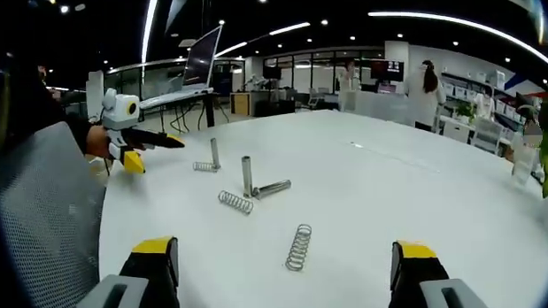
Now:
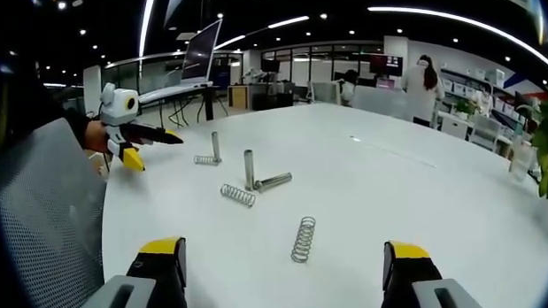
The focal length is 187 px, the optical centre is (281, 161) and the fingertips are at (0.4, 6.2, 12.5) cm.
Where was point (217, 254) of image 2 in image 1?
[213, 260]
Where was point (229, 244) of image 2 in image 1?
[225, 251]
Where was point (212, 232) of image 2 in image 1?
[208, 238]
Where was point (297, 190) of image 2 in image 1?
[296, 197]
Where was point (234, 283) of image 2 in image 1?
[229, 289]
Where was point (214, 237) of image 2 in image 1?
[210, 244]
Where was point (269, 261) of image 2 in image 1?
[264, 268]
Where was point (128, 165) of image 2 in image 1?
[129, 168]
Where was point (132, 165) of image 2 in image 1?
[132, 168]
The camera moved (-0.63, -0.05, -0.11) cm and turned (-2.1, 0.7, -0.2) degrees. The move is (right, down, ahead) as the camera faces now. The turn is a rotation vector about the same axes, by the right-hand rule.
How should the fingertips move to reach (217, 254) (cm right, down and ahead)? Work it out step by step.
In image 1: (213, 260)
Lens distortion: too large to triangulate
Depth ≈ 15.9 cm
Right of the camera ≈ -6.2 cm
Down from the camera ≈ 9.1 cm
Offset = (right, down, depth) - fingertips = (-6.2, 9.1, 15.9) - (0.4, 6.2, 12.5) = (-6.6, 2.9, 3.4) cm
Between the fingers? no
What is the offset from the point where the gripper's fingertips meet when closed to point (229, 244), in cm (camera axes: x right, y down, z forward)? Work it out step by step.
In image 1: (225, 251)
Lens distortion: too large to triangulate
Depth ≈ 17.2 cm
Right of the camera ≈ -5.2 cm
Down from the camera ≈ 8.5 cm
Offset = (right, down, depth) - fingertips = (-5.2, 8.5, 17.2) - (0.4, 6.2, 12.5) = (-5.6, 2.3, 4.7) cm
Between the fingers? no
